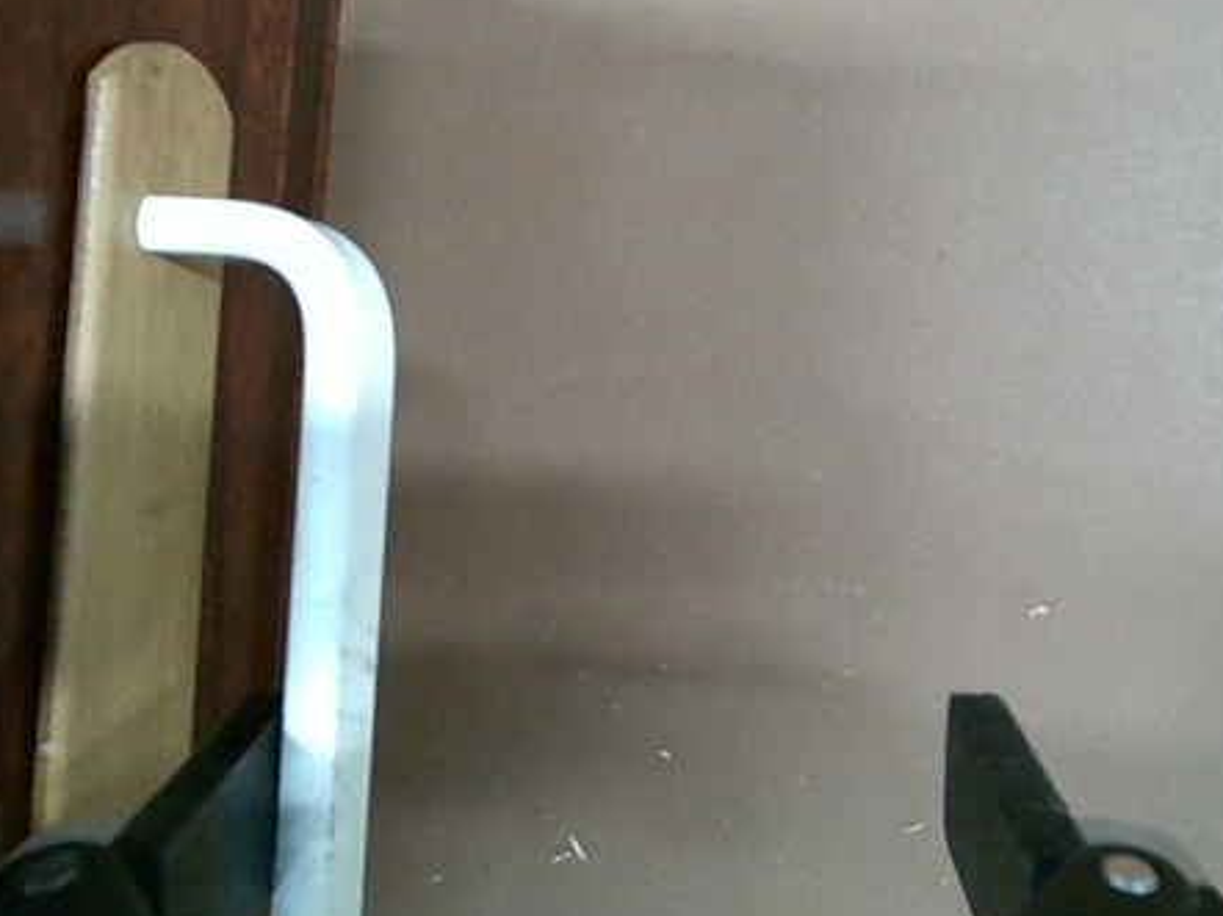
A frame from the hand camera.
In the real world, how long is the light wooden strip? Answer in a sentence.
Judging from the image, the light wooden strip is about 10.7cm long.
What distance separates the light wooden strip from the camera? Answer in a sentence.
The distance from the camera to the light wooden strip comes out to 15.1cm.
